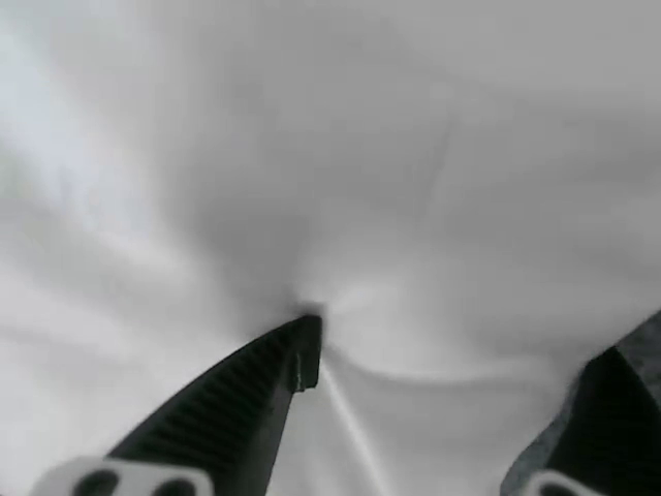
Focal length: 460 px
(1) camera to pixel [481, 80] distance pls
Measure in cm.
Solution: Approximately 10.1 cm.
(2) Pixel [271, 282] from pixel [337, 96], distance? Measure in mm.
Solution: About 53 mm apart.
